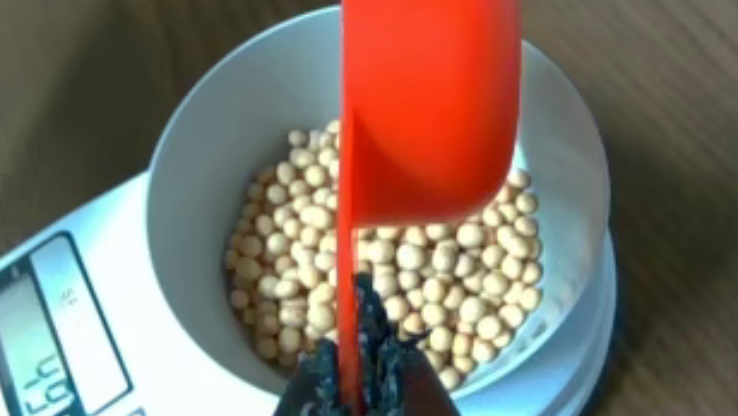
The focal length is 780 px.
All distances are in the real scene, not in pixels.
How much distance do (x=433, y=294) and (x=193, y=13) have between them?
196 millimetres

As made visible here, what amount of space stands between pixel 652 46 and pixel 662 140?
1.73 inches

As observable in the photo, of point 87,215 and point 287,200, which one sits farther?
point 87,215

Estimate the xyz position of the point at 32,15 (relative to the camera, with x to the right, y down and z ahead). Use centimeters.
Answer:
(-16.0, -9.1, 35.8)

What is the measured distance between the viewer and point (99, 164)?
31.4cm

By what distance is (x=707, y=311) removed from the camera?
25.9 centimetres

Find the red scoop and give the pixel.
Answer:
(426, 49)

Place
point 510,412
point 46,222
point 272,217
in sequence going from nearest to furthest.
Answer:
point 510,412 → point 272,217 → point 46,222

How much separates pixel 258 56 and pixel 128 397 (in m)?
0.115

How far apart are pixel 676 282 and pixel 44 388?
211mm

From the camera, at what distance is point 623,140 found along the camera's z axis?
0.954ft

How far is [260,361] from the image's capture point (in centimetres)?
21.5

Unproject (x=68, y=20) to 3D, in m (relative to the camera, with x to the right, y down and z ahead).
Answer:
(-0.141, -0.088, 0.354)

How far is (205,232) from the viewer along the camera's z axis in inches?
9.04

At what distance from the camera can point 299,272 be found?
223mm

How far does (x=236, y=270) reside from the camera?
0.234 metres

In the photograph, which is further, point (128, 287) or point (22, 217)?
point (22, 217)

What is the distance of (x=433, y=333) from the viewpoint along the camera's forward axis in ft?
0.702
